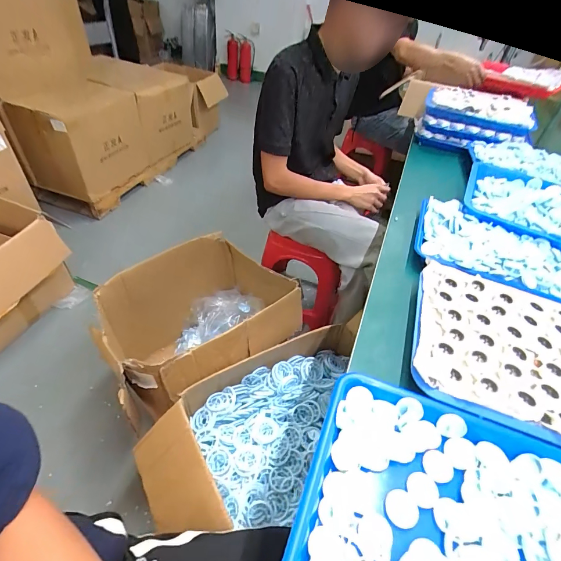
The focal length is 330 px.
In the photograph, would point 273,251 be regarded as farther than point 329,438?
Yes

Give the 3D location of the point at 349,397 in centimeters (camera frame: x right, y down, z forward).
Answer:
(8.3, 14.0, 39.0)

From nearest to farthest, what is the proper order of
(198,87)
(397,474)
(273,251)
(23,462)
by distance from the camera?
(23,462), (397,474), (273,251), (198,87)

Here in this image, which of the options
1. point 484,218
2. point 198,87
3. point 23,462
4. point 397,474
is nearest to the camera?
point 23,462

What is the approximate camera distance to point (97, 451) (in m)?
1.007

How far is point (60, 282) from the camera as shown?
1315 millimetres

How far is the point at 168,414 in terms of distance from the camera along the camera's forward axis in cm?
73.1

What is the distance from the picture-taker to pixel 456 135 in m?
0.988

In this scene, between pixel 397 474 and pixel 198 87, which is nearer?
pixel 397 474

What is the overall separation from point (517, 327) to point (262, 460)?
0.601 meters

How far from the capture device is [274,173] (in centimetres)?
97.2

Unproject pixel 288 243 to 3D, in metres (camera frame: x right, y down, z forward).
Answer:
(0.028, -0.131, 1.152)

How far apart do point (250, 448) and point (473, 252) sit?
2.135ft

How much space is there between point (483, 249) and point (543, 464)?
0.368m

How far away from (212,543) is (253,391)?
1.269 feet

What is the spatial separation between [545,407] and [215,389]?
65.5 centimetres

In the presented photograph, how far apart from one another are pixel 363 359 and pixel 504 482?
0.663 feet

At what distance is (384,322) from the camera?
512 millimetres

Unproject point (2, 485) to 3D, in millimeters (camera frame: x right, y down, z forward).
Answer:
(-228, 168, 267)

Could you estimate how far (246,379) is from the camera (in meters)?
0.895

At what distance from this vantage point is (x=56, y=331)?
128.7 centimetres

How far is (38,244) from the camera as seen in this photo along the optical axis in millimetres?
1210
